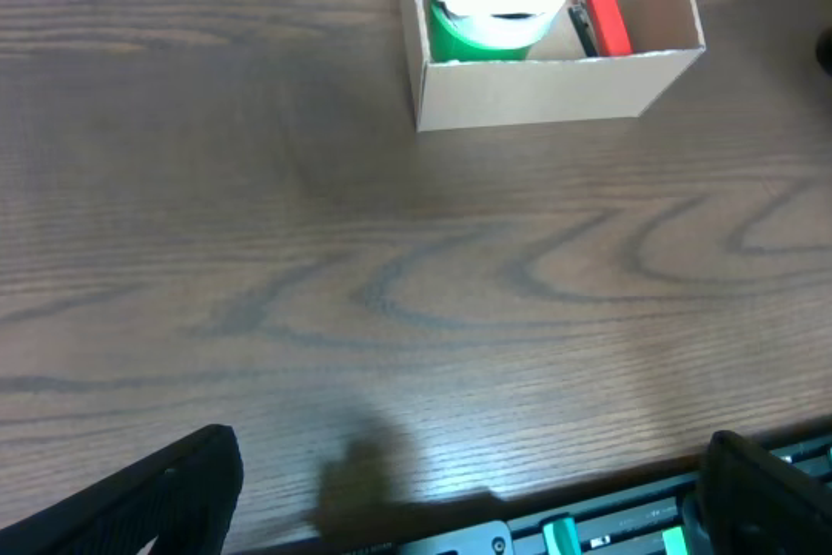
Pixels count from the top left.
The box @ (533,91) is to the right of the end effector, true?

Yes.

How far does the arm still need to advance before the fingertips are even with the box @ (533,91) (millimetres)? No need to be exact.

304

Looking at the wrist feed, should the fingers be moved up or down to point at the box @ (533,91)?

up

